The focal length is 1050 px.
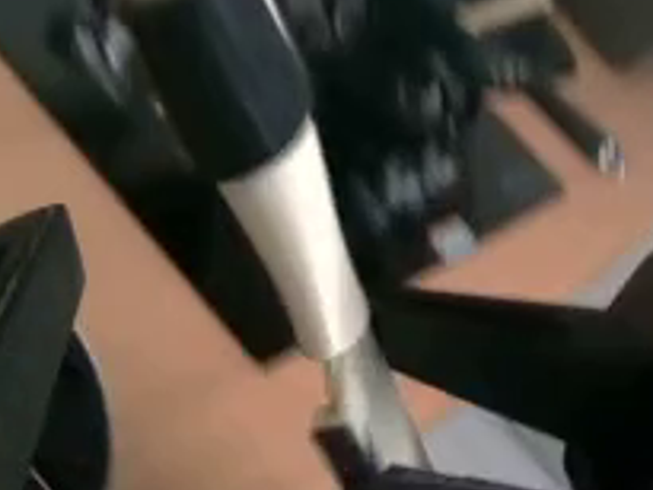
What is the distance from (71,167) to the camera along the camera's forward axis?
0.725 m

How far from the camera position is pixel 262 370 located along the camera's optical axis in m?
0.723

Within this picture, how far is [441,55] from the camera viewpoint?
0.970 meters

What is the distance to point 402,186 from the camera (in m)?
0.978

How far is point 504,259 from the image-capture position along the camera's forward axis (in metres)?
1.058

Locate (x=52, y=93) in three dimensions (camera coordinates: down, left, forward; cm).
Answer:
(-10.9, 19.7, 76.8)

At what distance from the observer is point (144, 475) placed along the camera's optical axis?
1.877 feet

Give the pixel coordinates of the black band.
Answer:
[224,30]

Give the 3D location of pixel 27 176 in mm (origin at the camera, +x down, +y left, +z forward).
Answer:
(-44, 193, 688)

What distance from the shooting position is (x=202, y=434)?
2.082ft

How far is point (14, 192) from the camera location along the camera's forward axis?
0.661 meters
